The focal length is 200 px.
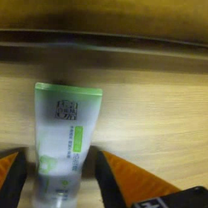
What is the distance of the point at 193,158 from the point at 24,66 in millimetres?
196

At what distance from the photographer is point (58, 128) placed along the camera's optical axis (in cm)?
13.3

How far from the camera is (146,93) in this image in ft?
0.576

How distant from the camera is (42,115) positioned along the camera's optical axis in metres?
0.129

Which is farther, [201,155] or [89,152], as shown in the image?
[201,155]

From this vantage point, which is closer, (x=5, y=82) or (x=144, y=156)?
(x=5, y=82)

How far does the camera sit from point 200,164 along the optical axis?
0.191 meters

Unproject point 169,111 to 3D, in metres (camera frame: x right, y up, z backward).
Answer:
(0.062, -0.010, -0.180)

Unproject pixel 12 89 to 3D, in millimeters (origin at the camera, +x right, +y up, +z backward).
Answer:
(-77, 13, -154)

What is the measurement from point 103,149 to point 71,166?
0.123ft

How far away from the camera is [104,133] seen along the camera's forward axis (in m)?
0.168

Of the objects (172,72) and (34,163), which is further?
(172,72)

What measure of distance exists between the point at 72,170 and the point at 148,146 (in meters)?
0.074

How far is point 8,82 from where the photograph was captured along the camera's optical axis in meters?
0.154

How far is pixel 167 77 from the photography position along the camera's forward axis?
180mm

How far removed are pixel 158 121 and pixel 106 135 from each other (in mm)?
49

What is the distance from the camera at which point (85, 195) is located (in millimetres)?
168

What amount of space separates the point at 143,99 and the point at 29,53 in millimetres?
110

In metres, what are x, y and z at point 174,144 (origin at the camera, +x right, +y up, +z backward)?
(0.070, -0.046, -0.182)

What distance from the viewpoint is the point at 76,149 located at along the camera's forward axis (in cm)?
14.0

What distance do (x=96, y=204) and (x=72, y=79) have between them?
0.453 feet
